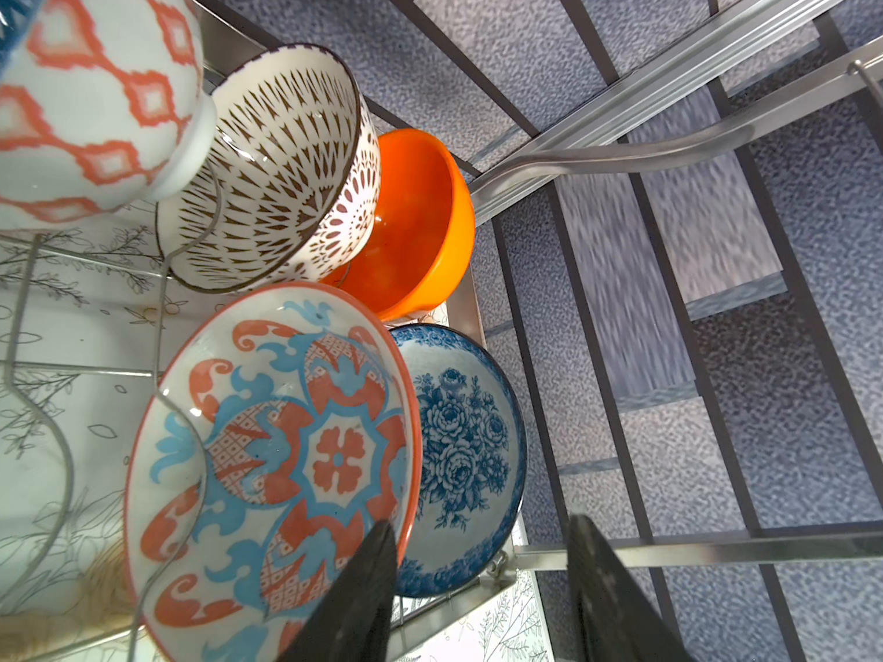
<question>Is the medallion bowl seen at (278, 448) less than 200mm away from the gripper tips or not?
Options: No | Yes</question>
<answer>Yes</answer>
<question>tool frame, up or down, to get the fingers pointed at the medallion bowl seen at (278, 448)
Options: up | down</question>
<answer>down</answer>
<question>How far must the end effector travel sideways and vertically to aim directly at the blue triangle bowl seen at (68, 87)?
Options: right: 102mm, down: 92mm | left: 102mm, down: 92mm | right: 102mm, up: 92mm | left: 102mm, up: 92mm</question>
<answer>left: 102mm, up: 92mm</answer>
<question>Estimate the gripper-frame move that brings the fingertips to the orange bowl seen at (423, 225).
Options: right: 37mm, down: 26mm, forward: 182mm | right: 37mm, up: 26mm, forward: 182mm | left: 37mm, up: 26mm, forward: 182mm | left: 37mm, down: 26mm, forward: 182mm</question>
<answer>left: 37mm, up: 26mm, forward: 182mm</answer>
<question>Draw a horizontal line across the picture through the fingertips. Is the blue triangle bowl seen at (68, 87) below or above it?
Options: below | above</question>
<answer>above</answer>
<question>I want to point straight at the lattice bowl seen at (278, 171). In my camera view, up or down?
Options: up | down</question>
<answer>up</answer>
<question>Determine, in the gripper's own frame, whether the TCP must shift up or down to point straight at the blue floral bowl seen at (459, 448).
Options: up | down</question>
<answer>down</answer>
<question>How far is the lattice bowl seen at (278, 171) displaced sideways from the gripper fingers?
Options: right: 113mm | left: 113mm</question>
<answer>left: 113mm</answer>
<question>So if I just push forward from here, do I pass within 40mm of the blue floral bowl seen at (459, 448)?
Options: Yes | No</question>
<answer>No</answer>
